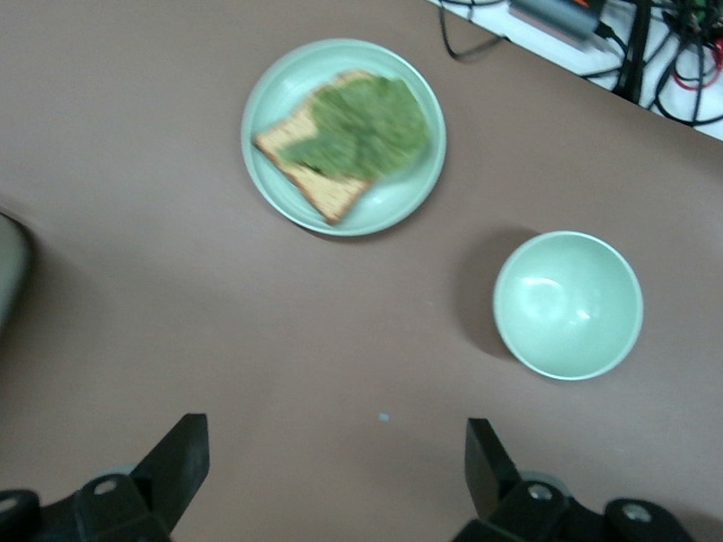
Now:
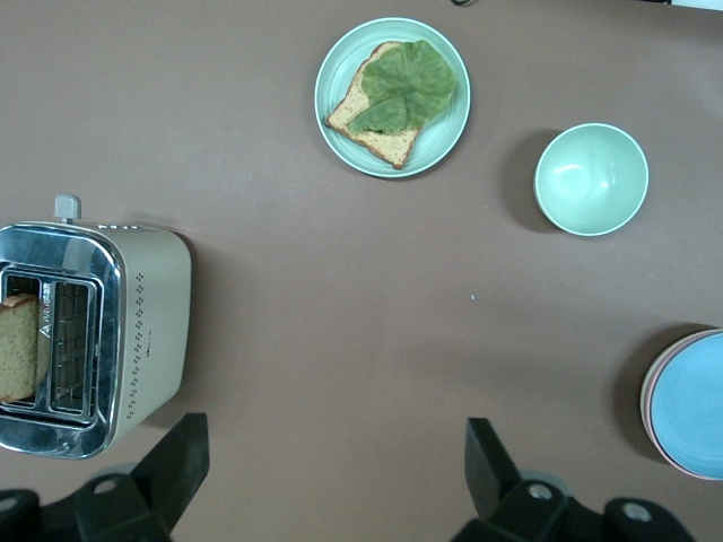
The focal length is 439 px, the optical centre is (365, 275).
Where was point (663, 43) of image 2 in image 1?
[681, 168]
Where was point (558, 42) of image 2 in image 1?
[561, 131]
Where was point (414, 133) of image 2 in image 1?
[360, 185]
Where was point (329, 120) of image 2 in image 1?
[260, 139]
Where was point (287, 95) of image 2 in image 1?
[221, 98]
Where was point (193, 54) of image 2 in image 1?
[122, 19]
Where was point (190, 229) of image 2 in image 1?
[42, 226]
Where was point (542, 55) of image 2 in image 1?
[540, 141]
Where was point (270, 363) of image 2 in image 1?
[86, 434]
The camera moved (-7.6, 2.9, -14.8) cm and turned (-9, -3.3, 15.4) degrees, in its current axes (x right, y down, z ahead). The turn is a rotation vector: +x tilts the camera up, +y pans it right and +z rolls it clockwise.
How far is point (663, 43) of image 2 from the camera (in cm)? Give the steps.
In image 1: (681, 168)
Lens distortion: small
Corrected for the turn = (681, 168) rotated by (9, 3.3, -15.4) degrees = (690, -10)
Parallax in y = -10 - 43 = -53 px
Pixels from centre = -10 - 275 = -285 px
Depth = (focal length * move down - pixels from centre * move ahead) / parallax = (439 * 2.9 - (-285) * (-14.8)) / (-53) = (1273.1 - 4218) / (-53) = -2944.9 / (-53) = 55.6 cm
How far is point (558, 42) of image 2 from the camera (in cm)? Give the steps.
In image 1: (561, 131)
Lens distortion: small
Corrected for the turn = (561, 131) rotated by (9, 3.3, -15.4) degrees = (548, -12)
Parallax in y = -12 - 42 = -54 px
Pixels from centre = -12 - 275 = -287 px
Depth = (focal length * move down - pixels from centre * move ahead) / parallax = (439 * 2.9 - (-287) * (-14.8)) / (-54) = (1273.1 - 4247.6) / (-54) = -2974.5 / (-54) = 55.1 cm
